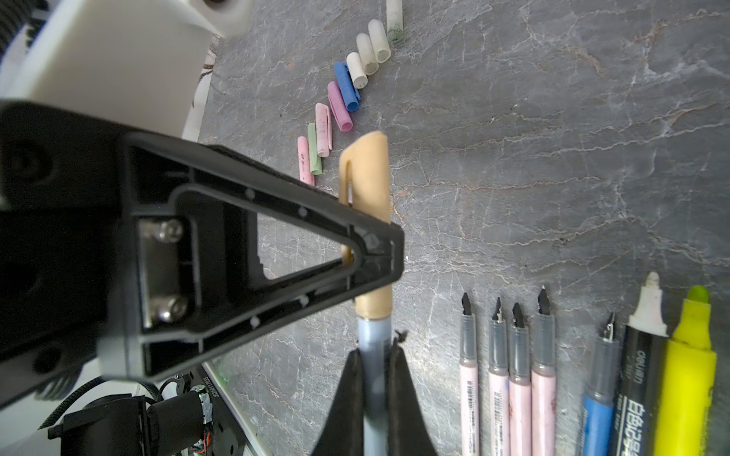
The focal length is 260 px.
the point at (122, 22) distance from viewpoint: 7.3 centimeters
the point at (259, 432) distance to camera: 31.1 centimeters
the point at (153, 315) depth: 7.0 centimeters
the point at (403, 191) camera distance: 22.6 centimeters
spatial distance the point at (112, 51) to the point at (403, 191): 18.4 centimeters
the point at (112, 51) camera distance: 7.3 centimeters
